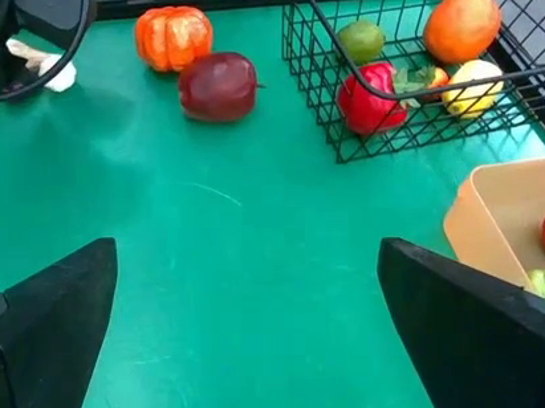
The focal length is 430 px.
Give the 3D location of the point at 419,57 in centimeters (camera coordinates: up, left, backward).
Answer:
(17.3, -17.1, -52.6)

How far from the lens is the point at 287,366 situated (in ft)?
1.071

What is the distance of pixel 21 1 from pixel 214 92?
0.172m

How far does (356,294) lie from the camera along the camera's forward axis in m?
0.364

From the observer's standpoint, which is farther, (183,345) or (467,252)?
(467,252)

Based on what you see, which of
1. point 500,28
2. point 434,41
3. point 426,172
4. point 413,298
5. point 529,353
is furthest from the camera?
point 500,28

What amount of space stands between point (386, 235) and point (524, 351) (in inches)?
12.98

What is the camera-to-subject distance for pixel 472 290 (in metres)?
0.084

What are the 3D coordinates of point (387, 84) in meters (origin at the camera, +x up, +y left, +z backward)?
(0.109, -0.103, -0.401)

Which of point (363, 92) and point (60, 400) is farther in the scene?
point (363, 92)

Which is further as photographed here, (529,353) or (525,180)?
(525,180)

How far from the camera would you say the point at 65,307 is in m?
0.072

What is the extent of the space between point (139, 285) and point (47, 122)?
7.98 inches

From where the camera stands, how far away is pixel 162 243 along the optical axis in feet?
1.183

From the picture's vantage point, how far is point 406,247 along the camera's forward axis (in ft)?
0.352

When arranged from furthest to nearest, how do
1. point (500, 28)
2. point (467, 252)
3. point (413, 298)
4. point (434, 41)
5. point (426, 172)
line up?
1. point (500, 28)
2. point (434, 41)
3. point (426, 172)
4. point (467, 252)
5. point (413, 298)

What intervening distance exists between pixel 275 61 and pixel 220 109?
0.421ft

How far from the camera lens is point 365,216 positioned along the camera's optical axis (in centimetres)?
40.4

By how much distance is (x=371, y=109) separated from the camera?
1.325 feet

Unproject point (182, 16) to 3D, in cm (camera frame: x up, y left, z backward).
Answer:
(18.8, 9.0, -41.7)

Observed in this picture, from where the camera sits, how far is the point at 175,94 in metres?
0.450

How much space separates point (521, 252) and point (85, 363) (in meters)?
0.410

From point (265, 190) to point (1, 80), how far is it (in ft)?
0.784
